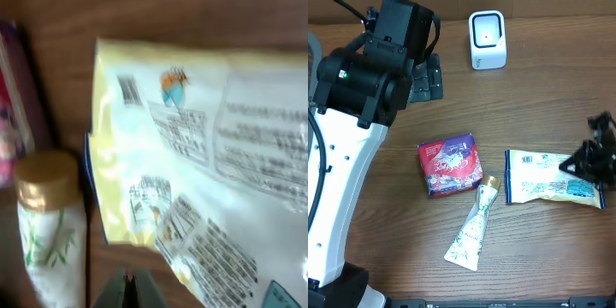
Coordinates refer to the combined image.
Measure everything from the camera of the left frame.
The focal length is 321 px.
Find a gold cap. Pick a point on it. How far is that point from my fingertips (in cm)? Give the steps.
Where the fingertips would meet: pixel (128, 285), depth ≈ 9.5 cm
Gold cap: pixel (48, 180), depth ≈ 22.8 cm
Ahead = object depth - fingertip depth = 22.8 - 9.5 = 13.3 cm
Right of the fingertips ≈ -5.7 cm
Down from the fingertips ≈ -2.6 cm
Distance = sqrt(ahead^2 + right^2 + down^2) = sqrt(13.3^2 + (-5.7)^2 + (-2.6)^2) = 14.7 cm
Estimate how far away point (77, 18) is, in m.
0.215
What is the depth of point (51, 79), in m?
0.254
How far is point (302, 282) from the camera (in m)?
0.123
